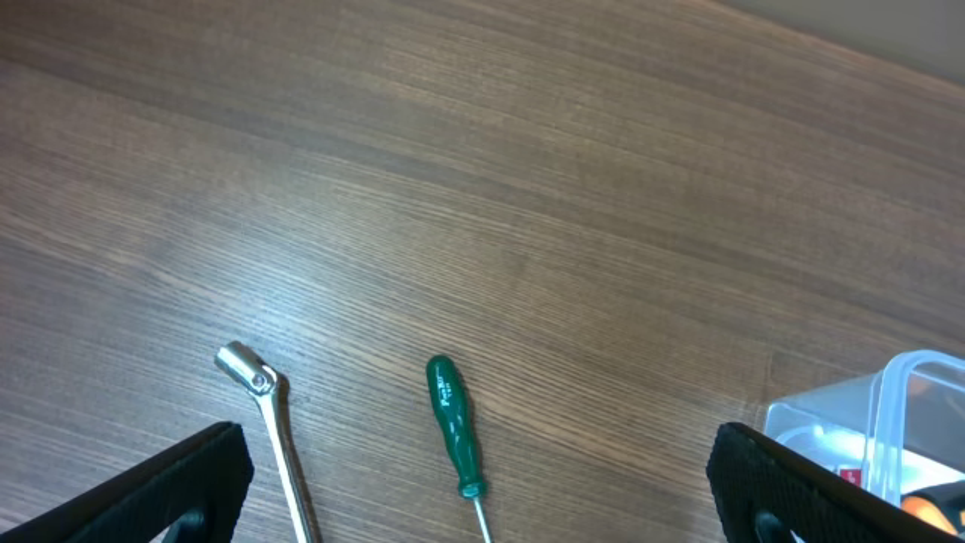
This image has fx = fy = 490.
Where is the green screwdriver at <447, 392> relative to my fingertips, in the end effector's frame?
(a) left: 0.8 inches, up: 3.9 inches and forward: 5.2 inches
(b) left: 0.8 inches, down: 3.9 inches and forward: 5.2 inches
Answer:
(b)
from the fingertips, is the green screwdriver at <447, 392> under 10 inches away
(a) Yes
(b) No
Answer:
(a)
